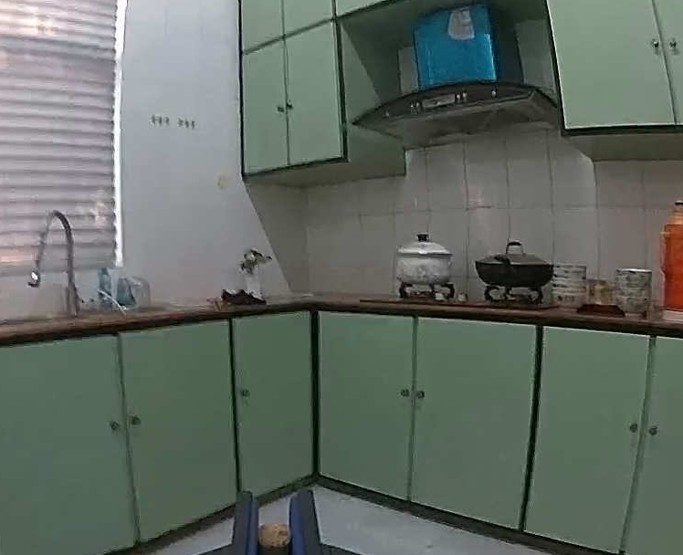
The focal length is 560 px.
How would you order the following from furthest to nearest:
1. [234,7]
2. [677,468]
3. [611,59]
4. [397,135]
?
[234,7] > [397,135] > [611,59] > [677,468]

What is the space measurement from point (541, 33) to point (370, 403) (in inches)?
67.55

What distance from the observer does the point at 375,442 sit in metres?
2.076

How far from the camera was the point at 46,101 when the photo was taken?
1.906 metres

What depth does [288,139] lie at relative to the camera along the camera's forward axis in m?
2.460

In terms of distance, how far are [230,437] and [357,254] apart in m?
1.218

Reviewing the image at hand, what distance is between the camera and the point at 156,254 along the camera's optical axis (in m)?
2.290

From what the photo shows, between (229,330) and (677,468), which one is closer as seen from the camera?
(677,468)

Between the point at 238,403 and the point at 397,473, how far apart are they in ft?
2.143

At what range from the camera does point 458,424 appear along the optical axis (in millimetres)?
1849

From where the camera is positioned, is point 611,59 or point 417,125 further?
point 417,125

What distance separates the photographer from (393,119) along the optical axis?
2107mm

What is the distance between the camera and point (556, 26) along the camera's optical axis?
5.455ft

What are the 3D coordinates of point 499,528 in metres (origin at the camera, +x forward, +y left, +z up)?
(1.738, -0.566, -0.834)

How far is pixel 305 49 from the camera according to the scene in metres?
2.376

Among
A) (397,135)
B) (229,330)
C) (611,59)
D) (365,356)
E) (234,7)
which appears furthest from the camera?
(234,7)

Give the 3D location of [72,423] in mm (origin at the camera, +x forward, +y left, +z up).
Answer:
(1432, 766, -403)

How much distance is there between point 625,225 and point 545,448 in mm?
925

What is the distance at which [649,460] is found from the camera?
1414 mm

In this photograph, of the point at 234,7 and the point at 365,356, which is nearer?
the point at 365,356

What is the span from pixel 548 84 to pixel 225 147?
58.70 inches

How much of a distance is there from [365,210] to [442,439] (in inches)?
49.95

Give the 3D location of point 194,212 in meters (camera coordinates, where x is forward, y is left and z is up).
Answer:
(2.451, 0.651, 0.302)
